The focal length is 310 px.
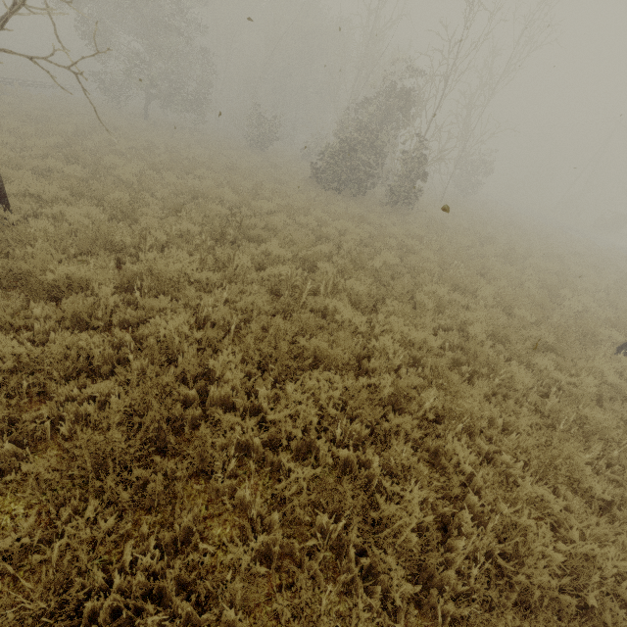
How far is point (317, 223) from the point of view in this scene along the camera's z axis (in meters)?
11.5

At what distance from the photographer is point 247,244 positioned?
822 cm

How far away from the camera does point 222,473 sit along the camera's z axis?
128 inches

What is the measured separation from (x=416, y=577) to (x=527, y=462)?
227 cm

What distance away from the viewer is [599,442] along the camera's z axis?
4.58m

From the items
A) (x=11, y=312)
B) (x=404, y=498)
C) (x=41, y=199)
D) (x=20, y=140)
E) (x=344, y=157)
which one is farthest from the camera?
(x=344, y=157)

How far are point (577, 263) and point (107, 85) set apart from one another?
35.0 meters

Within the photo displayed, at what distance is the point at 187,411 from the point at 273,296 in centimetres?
355

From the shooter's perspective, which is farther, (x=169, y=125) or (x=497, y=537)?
(x=169, y=125)

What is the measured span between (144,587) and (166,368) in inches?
90.3

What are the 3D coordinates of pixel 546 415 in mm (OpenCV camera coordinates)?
(3954, 1740, 5328)

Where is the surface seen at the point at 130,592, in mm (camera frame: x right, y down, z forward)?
(-1363, 2079, 2338)

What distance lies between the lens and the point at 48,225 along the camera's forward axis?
5.84 m

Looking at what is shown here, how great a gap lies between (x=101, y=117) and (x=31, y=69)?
25892mm

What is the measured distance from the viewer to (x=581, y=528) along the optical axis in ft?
10.6

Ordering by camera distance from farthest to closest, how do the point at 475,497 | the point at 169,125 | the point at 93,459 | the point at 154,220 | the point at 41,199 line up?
the point at 169,125 > the point at 41,199 > the point at 154,220 > the point at 475,497 > the point at 93,459

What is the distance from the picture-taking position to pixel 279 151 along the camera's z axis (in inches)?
1106

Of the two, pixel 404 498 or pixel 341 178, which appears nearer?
pixel 404 498

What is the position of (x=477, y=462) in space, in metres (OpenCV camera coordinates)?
(2.03, 1.84, 3.87)

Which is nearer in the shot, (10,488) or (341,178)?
(10,488)
